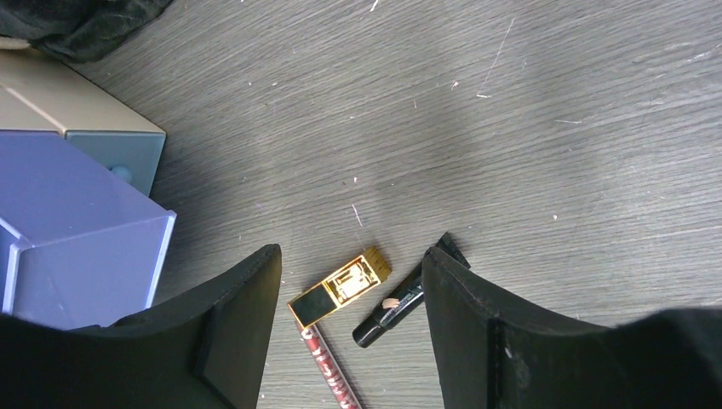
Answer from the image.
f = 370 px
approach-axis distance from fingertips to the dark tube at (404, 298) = 2.4 centimetres
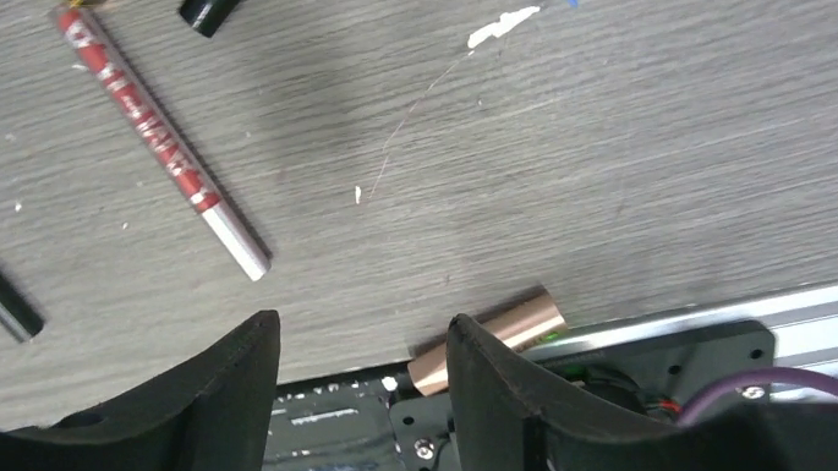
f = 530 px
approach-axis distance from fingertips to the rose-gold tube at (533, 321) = 5.7 centimetres
